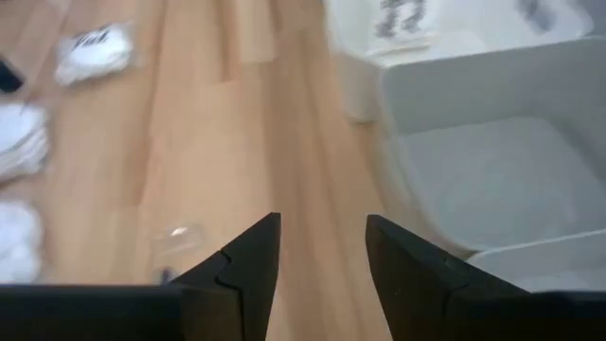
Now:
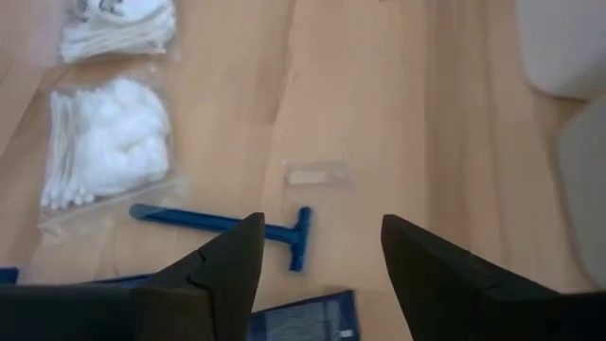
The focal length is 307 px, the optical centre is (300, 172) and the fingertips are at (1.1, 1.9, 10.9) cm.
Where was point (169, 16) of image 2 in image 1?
[39, 139]
